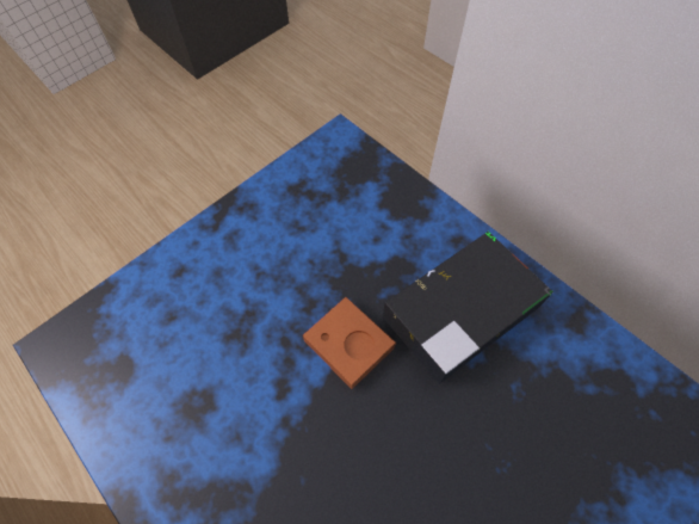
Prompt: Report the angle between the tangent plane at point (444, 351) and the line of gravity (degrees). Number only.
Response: 90

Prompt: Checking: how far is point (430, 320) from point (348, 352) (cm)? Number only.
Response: 9

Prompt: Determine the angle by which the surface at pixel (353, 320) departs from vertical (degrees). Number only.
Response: 90

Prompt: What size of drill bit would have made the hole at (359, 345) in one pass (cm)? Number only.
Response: 3

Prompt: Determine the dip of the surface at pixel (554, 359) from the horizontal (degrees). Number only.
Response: 0

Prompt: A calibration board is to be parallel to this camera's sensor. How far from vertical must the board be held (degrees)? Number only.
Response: 61

